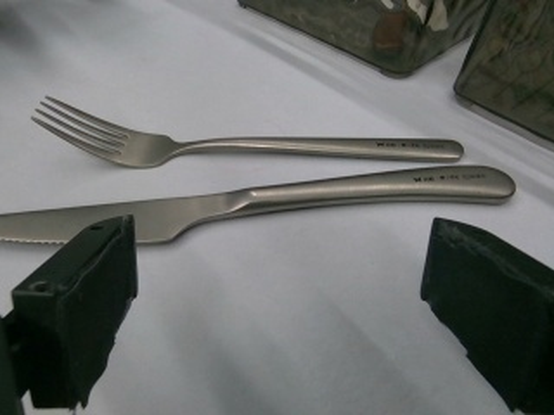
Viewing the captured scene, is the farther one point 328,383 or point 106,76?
point 106,76

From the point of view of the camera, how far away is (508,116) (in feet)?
0.597

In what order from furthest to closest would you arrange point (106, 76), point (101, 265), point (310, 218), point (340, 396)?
point (106, 76) > point (310, 218) > point (340, 396) > point (101, 265)

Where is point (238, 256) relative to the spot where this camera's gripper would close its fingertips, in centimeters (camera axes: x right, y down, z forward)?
(-1.3, 1.2, 2.7)

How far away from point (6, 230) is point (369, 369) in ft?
0.468

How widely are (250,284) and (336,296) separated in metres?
0.030

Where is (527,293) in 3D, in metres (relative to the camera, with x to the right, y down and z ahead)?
(0.043, 0.015, 0.069)

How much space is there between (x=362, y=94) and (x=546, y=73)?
0.248ft

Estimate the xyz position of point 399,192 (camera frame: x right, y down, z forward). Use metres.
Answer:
(0.048, -0.006, 0.154)

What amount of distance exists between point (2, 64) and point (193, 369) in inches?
9.71

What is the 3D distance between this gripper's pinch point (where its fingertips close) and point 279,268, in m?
0.028

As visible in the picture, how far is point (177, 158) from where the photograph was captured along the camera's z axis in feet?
0.570

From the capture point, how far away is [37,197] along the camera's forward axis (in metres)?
0.159

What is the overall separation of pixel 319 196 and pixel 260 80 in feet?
0.307

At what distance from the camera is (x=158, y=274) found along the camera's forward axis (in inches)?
5.31

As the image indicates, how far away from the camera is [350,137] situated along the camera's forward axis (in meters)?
0.181

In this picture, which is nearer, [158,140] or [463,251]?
[463,251]

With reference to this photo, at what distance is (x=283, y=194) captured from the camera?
0.499 feet

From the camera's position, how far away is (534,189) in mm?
160

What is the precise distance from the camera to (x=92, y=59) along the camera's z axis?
23.4 centimetres

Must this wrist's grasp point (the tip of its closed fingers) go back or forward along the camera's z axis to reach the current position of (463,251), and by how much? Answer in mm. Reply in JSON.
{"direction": "back", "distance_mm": 27}

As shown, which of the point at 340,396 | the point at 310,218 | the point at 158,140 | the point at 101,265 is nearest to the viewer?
the point at 101,265

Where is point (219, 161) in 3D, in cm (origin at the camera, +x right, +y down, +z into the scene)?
(-2.7, -2.1, 17.1)

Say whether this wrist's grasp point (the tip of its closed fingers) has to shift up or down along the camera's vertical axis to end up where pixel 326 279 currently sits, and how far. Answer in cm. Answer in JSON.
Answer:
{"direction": "down", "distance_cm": 1.9}

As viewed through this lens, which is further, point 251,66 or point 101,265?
point 251,66

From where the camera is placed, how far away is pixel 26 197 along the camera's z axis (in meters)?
0.159
